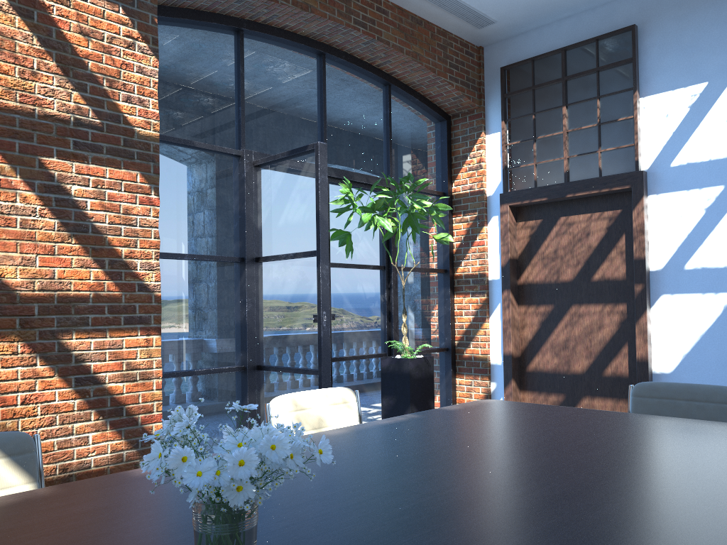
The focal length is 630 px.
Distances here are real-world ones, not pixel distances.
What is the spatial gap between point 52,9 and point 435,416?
9.81 feet

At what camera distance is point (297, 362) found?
455cm

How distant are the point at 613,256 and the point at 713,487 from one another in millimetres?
4327

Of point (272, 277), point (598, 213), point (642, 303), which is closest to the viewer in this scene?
point (272, 277)

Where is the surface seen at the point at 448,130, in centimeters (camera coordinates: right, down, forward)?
(91, -179, 672)

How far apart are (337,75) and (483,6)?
4.77 feet

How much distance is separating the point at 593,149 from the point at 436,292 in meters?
2.07

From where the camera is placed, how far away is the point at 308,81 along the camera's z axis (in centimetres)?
541

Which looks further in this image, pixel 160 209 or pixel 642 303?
pixel 642 303

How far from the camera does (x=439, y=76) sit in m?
6.02

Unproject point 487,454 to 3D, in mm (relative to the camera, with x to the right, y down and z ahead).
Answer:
(401, 508, 2037)

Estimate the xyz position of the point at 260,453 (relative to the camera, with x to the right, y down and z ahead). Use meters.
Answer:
(-0.18, 0.26, 1.07)

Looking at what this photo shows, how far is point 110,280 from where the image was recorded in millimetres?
3632

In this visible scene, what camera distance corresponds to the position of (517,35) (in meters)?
6.27

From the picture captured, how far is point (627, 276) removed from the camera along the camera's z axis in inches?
219

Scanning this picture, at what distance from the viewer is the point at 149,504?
1.56m

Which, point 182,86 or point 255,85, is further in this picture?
point 255,85

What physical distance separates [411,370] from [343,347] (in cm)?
74

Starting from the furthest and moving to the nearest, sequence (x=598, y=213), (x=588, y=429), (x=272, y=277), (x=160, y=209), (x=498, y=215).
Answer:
(x=498, y=215), (x=598, y=213), (x=272, y=277), (x=160, y=209), (x=588, y=429)

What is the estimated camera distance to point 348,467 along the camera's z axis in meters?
1.90

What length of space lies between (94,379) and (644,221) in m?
4.42

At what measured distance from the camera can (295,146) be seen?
5289 millimetres

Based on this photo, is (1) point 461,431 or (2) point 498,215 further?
(2) point 498,215
